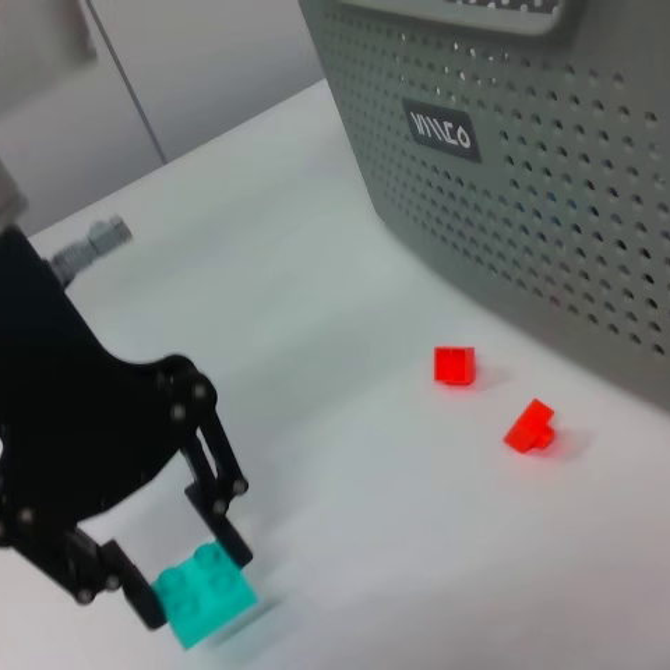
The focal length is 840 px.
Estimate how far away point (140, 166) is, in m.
0.819
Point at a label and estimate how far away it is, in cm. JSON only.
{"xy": [443, 129], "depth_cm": 35.2}
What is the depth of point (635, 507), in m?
0.302
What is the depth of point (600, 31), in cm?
23.7
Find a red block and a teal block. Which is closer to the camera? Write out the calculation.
Red block: at (455, 362), depth ≈ 38.3 cm
Teal block: at (204, 592), depth ≈ 31.2 cm
Comparison: 31.2 < 38.3
Closer: teal block
